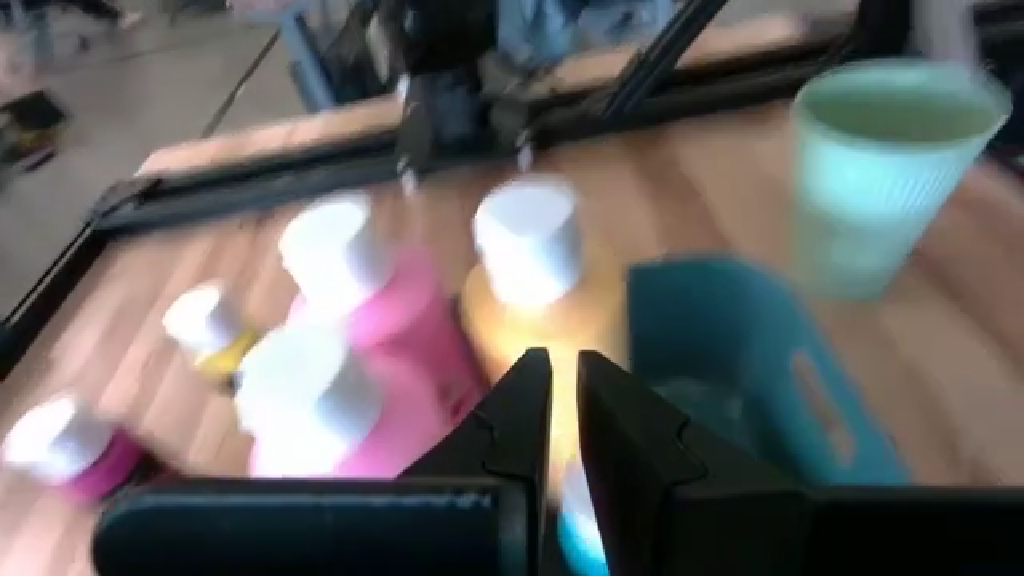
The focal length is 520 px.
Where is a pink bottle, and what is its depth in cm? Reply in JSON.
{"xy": [343, 416], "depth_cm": 11.3}
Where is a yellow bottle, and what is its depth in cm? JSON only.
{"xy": [546, 285], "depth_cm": 13.7}
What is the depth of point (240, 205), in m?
0.49
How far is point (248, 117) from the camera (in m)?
2.89
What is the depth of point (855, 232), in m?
0.25
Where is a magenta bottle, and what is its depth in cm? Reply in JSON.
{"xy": [69, 447], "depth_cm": 20.7}
